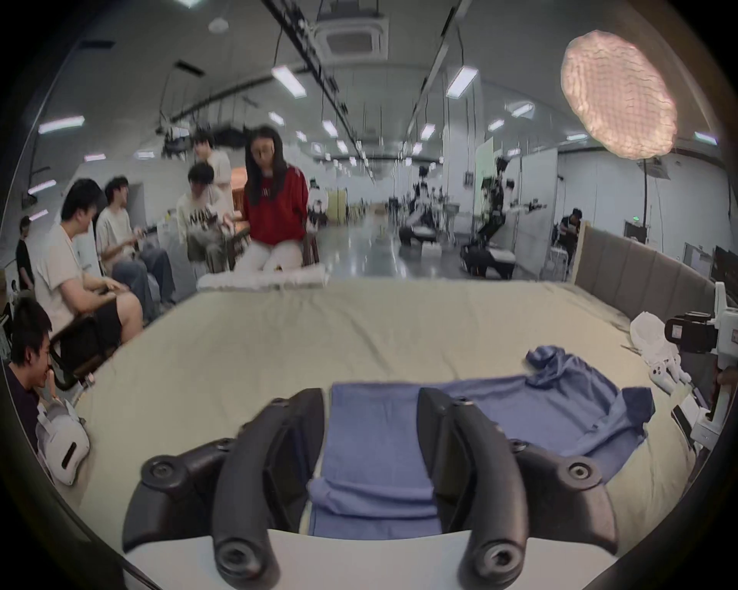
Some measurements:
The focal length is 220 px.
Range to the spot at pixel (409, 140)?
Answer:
Approximately 5.908 meters.
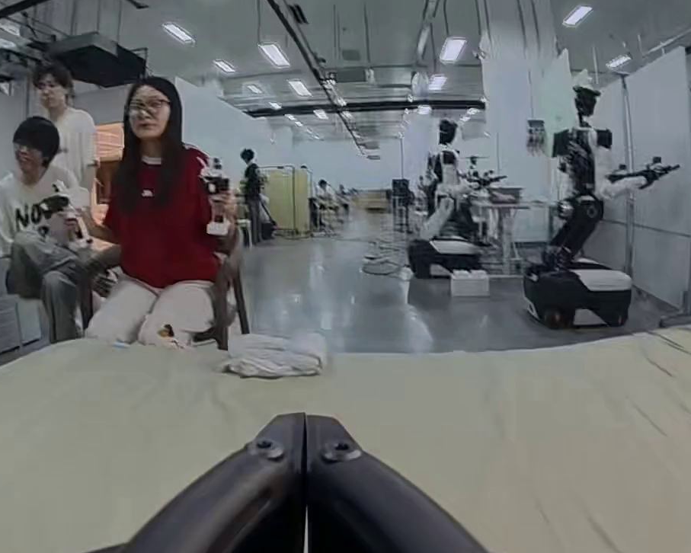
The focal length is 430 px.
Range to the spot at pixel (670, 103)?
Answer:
Approximately 2.258 meters.
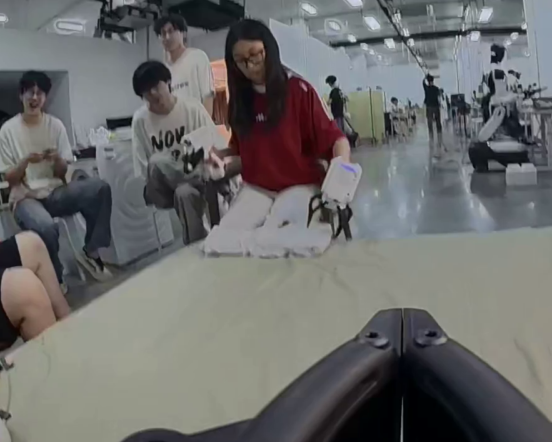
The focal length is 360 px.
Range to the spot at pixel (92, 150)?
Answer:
Approximately 2.276 meters.
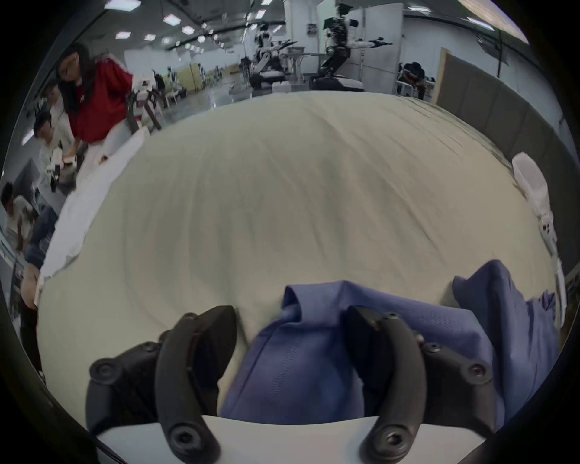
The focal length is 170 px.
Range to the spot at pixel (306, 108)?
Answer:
Approximately 0.299 meters.
